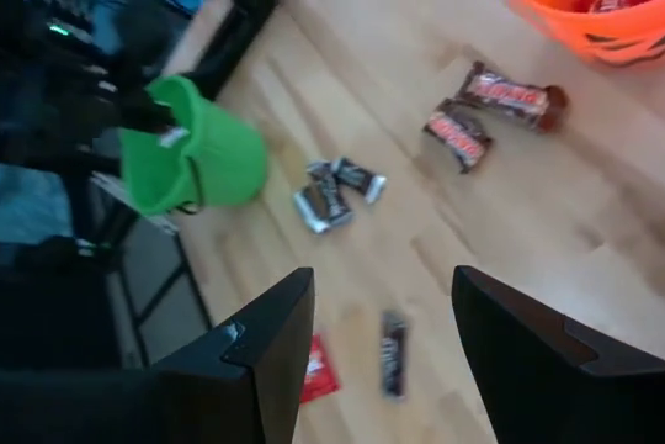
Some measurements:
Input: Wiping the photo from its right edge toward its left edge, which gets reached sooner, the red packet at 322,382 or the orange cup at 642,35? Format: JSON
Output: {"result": "the orange cup"}
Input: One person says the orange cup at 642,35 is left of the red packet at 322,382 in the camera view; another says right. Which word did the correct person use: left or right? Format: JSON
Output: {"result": "right"}
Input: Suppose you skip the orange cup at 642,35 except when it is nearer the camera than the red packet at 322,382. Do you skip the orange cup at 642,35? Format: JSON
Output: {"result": "no"}
